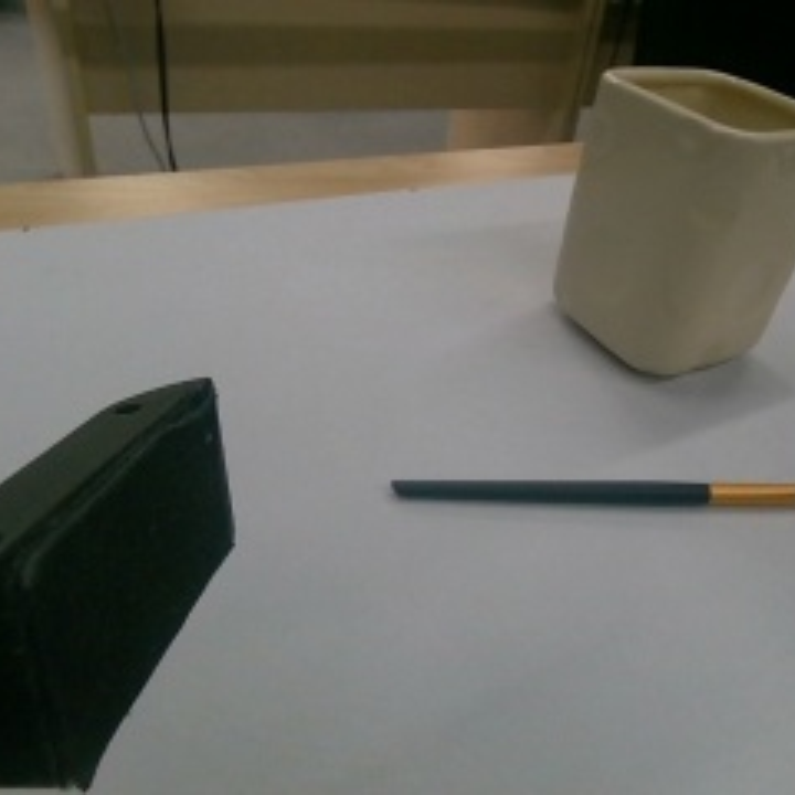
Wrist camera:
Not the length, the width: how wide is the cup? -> Looks like 9.6 centimeters.
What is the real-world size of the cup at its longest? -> Somewhere around 13.5 centimeters.
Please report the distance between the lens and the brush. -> The camera is 24.7 centimeters from the brush.
